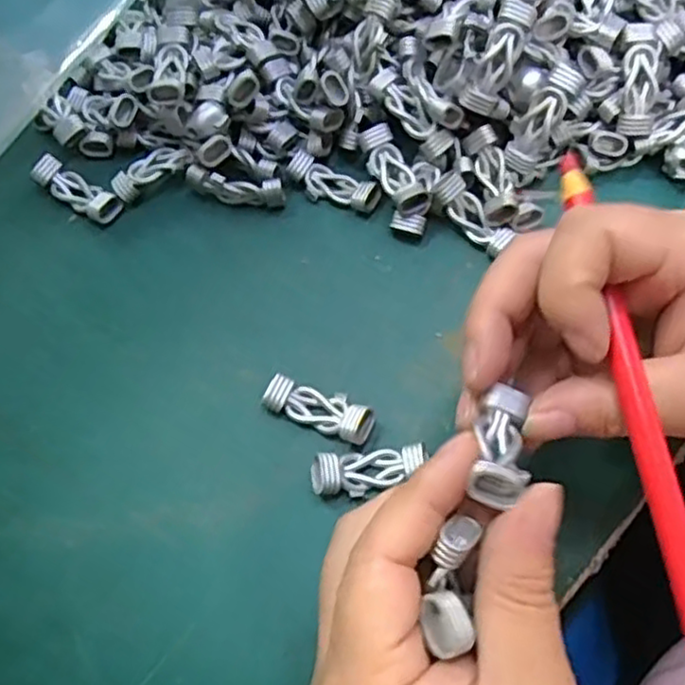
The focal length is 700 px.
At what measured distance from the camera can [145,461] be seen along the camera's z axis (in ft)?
0.912

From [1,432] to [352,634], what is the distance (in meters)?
0.187

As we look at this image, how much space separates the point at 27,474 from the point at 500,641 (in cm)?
19.7

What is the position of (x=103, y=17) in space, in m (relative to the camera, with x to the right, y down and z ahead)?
(-0.124, -0.169, 0.362)

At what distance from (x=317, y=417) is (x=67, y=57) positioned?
232 mm

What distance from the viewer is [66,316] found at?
305mm

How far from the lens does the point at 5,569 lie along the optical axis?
0.264m

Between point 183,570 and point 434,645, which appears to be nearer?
point 434,645

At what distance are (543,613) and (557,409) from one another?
2.43 inches

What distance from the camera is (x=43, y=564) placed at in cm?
26.4

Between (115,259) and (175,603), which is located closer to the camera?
(175,603)

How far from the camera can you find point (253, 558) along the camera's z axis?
26.1cm

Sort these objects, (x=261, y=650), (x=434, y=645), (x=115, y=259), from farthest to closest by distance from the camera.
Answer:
(x=115, y=259), (x=261, y=650), (x=434, y=645)

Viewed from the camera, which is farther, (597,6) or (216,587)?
(597,6)

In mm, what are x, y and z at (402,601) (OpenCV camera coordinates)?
(15, 65, 174)

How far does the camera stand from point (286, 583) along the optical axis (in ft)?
0.842

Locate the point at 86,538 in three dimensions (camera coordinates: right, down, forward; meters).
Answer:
(-0.098, 0.075, 0.267)

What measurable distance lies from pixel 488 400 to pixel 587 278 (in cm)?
4.7

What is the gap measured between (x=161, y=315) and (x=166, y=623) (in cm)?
12.6

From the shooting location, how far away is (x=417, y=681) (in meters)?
0.167

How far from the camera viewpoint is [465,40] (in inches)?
12.16

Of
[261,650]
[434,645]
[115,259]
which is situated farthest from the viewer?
[115,259]

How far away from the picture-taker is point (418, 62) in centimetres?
31.4
